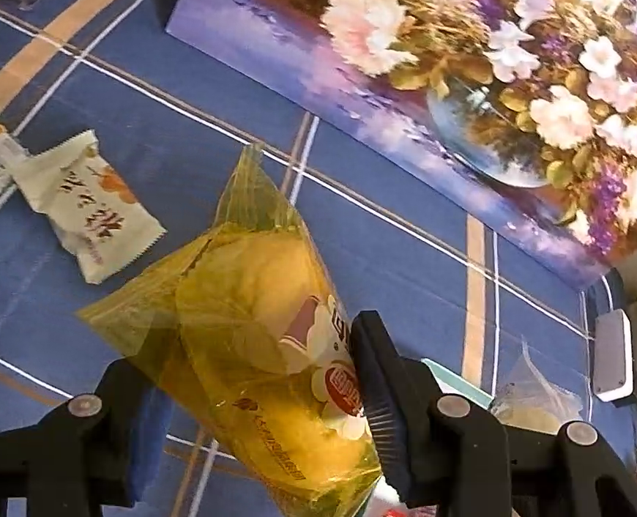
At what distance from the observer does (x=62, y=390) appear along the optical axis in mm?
206

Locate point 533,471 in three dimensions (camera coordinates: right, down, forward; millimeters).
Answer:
(41, 41, 71)

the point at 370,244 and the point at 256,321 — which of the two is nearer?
the point at 256,321

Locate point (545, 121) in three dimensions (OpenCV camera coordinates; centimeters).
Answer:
(21.7, -12.0, 37.0)

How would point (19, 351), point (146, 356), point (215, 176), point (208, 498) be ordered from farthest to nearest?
1. point (215, 176)
2. point (208, 498)
3. point (19, 351)
4. point (146, 356)

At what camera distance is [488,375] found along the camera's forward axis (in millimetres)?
380

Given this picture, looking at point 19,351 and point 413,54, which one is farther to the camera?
point 413,54

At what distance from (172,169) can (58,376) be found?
15.9cm

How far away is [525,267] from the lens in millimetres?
482

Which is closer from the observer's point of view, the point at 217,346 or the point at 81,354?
the point at 217,346

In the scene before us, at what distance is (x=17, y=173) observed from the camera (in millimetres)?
212

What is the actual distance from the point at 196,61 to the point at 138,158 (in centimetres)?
12.1

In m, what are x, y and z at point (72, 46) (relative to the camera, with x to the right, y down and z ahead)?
(-0.191, -0.164, 0.286)

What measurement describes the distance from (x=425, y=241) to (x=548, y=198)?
6.21 inches

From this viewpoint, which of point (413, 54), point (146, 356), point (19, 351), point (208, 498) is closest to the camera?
point (146, 356)

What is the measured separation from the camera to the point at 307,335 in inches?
3.86

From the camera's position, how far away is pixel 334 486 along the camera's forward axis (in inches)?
4.39

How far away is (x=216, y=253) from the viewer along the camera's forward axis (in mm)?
101

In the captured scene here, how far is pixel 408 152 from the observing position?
412mm

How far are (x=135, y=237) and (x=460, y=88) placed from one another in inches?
11.42

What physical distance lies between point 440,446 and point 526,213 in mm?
434

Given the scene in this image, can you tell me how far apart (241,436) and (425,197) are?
0.368 meters

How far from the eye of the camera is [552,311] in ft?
1.571
